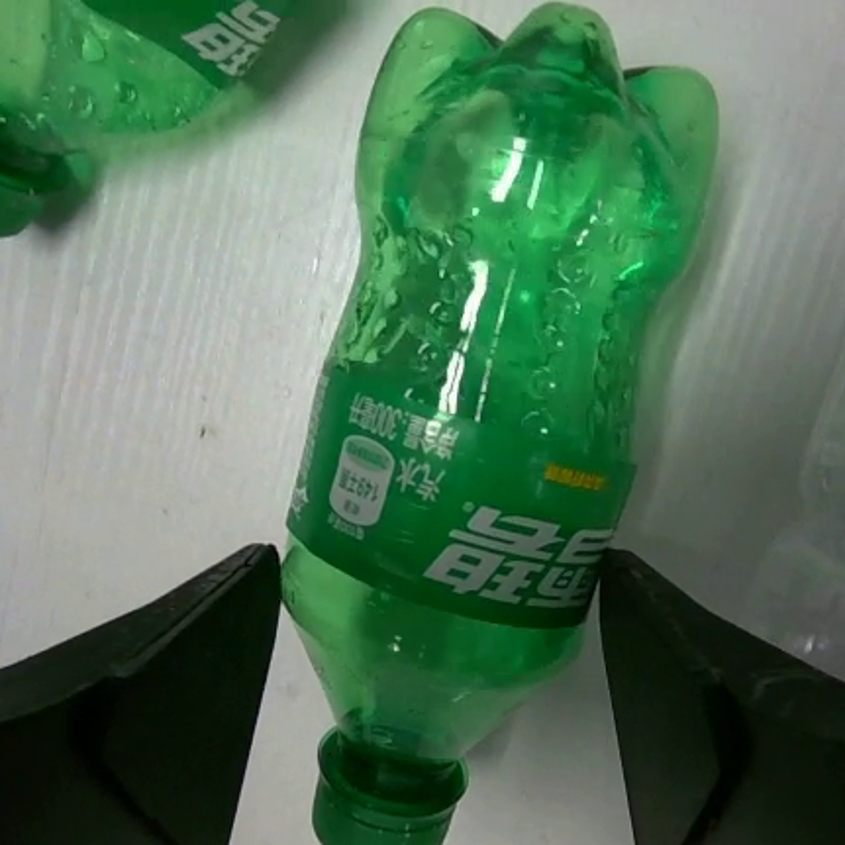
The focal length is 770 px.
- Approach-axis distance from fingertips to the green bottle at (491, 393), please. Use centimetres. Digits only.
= 0.6
